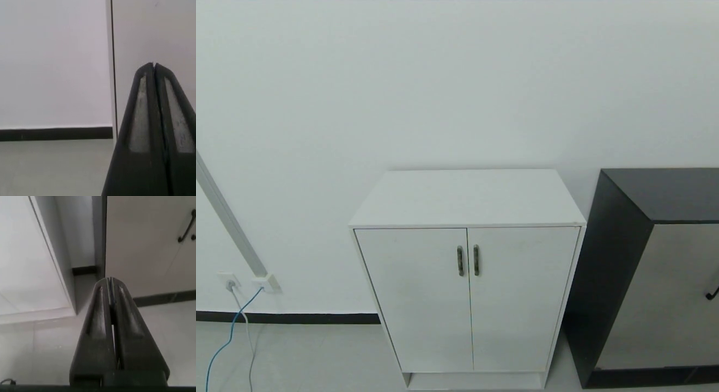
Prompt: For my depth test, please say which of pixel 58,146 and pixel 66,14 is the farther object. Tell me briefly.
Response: In this photo, of pixel 58,146 and pixel 66,14, the more distant one is pixel 58,146.

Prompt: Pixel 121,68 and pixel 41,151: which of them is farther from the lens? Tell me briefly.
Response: Between pixel 121,68 and pixel 41,151, the one lying at greater depth is pixel 41,151.

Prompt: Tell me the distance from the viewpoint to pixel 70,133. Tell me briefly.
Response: In this image, the depth of pixel 70,133 is roughly 108.0 centimeters.

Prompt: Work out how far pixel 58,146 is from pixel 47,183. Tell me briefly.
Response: The distance from pixel 58,146 to pixel 47,183 is 15.1 centimeters.

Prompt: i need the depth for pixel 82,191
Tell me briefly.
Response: The z-distance from the camera to pixel 82,191 is 95.5 centimeters.

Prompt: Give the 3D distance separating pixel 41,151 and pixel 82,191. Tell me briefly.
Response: distance from pixel 41,151 to pixel 82,191 is roughly 23.9 centimeters

